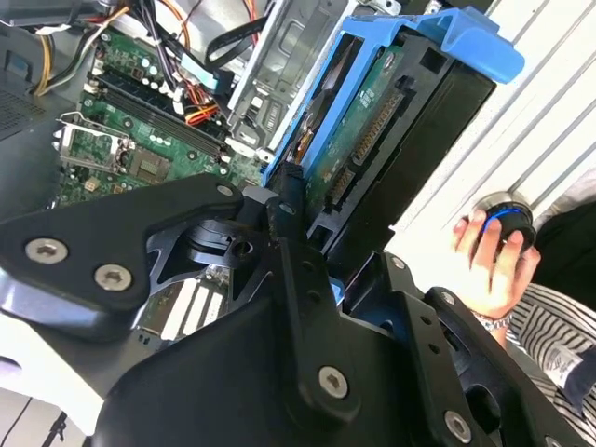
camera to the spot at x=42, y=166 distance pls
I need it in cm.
38.7
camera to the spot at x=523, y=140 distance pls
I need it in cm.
41.5
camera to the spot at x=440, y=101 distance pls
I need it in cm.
10.1
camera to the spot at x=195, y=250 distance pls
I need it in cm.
10.5
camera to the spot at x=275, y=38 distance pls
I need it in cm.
23.2
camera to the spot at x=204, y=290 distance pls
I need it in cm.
50.7
